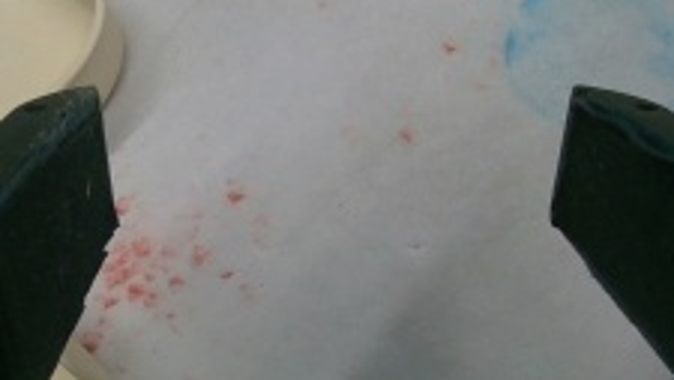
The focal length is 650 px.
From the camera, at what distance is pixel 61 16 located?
0.21 meters

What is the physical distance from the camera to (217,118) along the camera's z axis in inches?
7.07

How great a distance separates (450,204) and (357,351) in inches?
1.59

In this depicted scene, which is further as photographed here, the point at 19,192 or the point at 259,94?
the point at 259,94

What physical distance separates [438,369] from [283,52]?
98 mm

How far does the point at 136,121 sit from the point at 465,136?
0.304ft

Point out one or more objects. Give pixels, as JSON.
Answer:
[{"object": "blue ring", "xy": [606, 49]}]

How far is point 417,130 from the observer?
0.17 m

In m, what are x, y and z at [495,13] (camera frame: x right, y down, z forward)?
(0.043, -0.048, 0.178)

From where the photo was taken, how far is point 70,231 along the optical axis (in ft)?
0.30

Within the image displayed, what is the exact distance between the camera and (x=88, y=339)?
0.15 meters

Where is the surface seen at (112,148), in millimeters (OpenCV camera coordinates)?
(-64, -12, 182)

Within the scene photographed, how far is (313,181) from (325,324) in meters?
0.04

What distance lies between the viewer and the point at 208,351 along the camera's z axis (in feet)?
0.49

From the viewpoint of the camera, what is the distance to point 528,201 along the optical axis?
0.15m

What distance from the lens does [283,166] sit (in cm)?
16.8

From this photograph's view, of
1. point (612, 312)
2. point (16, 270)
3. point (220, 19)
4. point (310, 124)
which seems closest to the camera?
point (16, 270)

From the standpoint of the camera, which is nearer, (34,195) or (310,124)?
(34,195)
